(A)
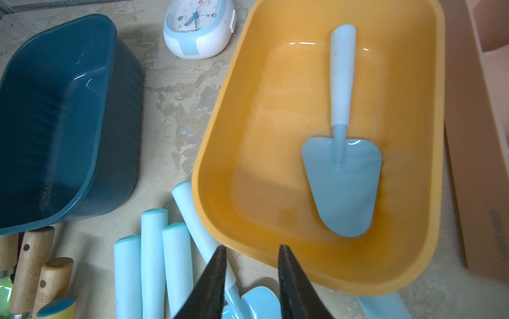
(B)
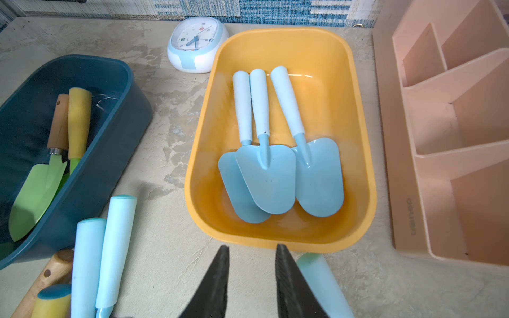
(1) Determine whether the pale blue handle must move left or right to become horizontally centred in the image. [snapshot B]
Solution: right
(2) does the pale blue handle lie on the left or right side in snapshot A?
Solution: right
